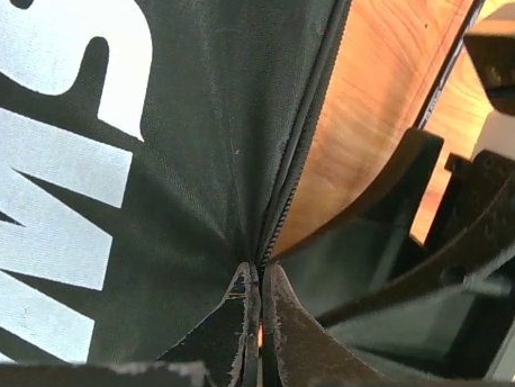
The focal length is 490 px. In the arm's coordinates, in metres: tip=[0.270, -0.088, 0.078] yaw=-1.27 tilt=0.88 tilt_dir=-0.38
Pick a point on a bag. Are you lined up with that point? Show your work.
Bag: at (52, 95)
Where the gripper would land if lowered straight down: (169, 227)
Offset right in the image ~ -0.037 m
Offset up in the image ~ 0.051 m
Image right, in the arm's axes = (cos(yaw), sin(yaw)) = (cos(-1.27), sin(-1.27)) = (0.296, -0.955)
Image up, in the arm's axes = (-sin(yaw), cos(yaw)) = (0.955, 0.296)
Move = offset right * image right + offset up * image up = -0.037 * (0.296, -0.955) + 0.051 * (0.955, 0.296) = (0.038, 0.050) m
New position = tip + move = (0.270, -0.088) + (0.038, 0.050) = (0.308, -0.038) m
Distance to move = sqrt(0.038**2 + 0.050**2) = 0.063 m
Lined up (within 0.02 m)? 0.063 >= 0.02, so no
